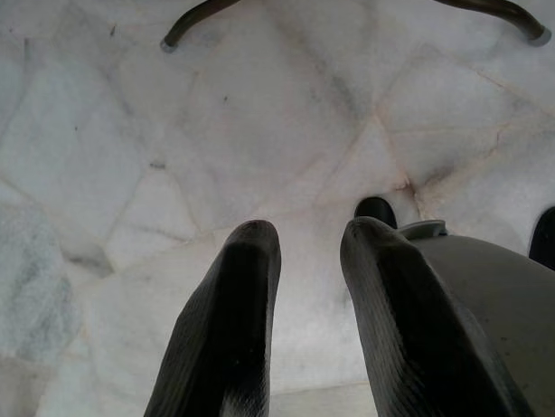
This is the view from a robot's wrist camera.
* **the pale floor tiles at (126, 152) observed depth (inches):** 29
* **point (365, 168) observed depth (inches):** 25
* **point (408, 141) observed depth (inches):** 25
